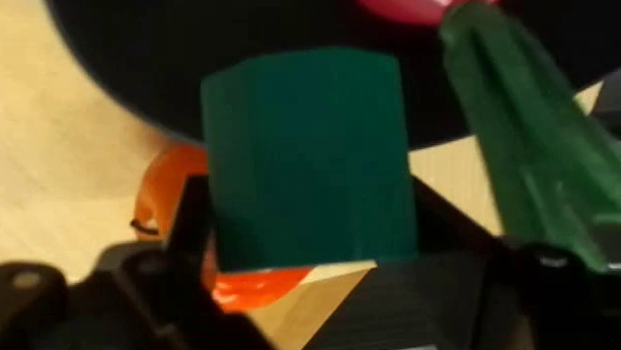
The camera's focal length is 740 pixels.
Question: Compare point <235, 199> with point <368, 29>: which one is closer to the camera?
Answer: Point <235, 199>

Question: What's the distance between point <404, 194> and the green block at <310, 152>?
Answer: 22 millimetres

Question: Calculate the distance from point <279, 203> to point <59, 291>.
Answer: 47 millimetres

